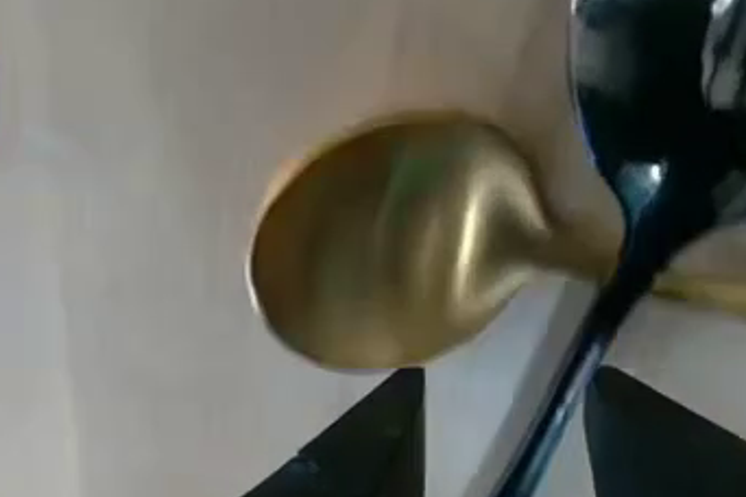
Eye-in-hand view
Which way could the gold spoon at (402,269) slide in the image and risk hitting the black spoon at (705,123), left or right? right
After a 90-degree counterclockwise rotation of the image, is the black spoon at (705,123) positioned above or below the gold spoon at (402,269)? above
